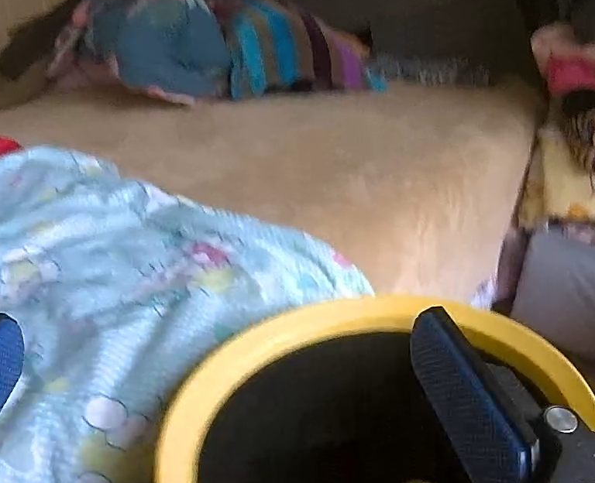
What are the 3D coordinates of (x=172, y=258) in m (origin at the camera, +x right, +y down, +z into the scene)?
(-0.122, 0.017, 0.458)

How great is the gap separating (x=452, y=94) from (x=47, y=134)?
102.6cm

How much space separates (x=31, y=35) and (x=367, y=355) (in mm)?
1724

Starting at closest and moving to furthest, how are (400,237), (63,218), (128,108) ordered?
(63,218), (400,237), (128,108)

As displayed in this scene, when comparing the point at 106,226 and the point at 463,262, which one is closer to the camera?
the point at 106,226

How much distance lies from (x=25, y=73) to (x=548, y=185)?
5.472 ft

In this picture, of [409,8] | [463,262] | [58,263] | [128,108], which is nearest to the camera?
[58,263]

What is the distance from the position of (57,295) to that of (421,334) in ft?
1.240

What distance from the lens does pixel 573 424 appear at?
79mm

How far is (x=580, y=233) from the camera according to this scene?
0.842 meters

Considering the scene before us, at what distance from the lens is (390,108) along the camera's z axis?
3.363 feet

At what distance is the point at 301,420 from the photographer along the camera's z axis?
1.213ft

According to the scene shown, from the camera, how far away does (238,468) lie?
325mm

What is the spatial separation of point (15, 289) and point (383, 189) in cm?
46.9

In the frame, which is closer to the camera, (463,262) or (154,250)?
(154,250)

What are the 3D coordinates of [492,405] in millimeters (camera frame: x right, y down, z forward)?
(41, 34, 89)

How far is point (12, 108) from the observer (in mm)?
1429

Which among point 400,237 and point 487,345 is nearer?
point 487,345

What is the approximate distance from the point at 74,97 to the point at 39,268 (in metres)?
1.232

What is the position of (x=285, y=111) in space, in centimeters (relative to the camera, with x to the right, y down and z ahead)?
(-2.3, -29.0, 104.9)

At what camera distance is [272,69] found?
3.795 feet

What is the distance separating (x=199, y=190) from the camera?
0.675m

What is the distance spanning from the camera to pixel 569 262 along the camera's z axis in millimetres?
836
